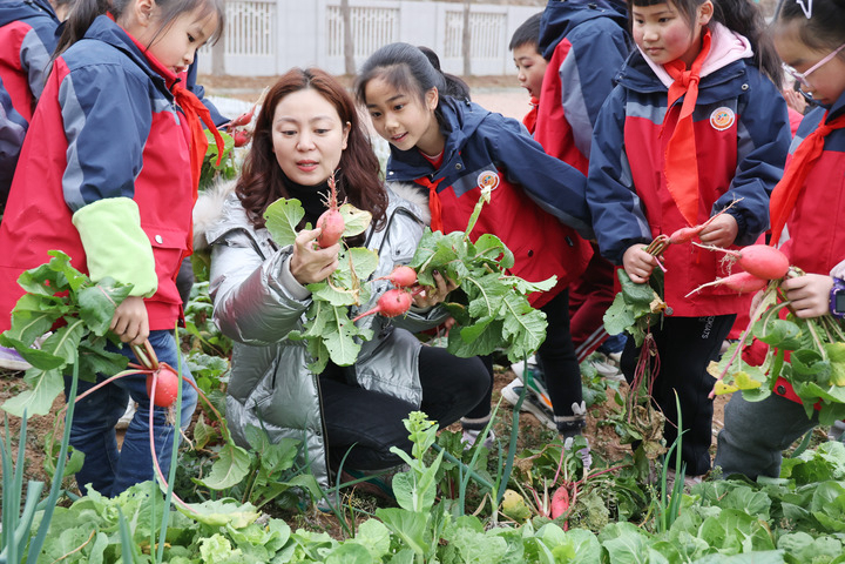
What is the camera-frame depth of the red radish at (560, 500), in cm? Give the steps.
Opposite edges: (559, 486), (559, 517)
Real span across the line of sight ≈ 8.2 cm
Span in pixels = 517 − 486 = 31 px
Focal length ≈ 800 px
Depth = focal length × real span / span in pixels = 800 × 8.2 / 31 = 211.6 cm
